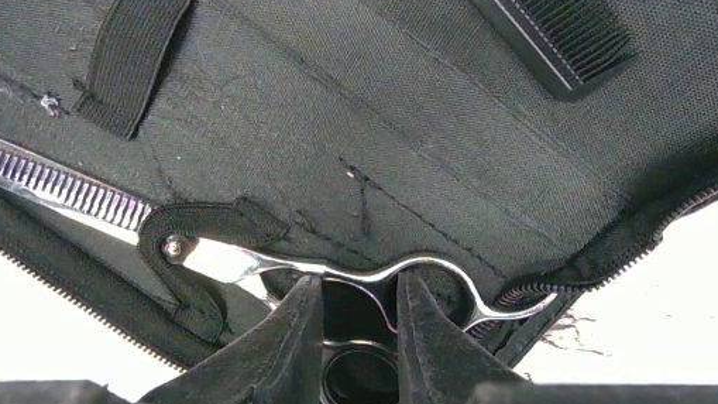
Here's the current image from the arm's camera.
Q1. If the left side of the image is trimmed away right up to the gripper, is the toothed scissors removed?
A1. yes

Q2. If this photo were rotated 180 degrees, would the toothed scissors end up left of centre?
A2. no

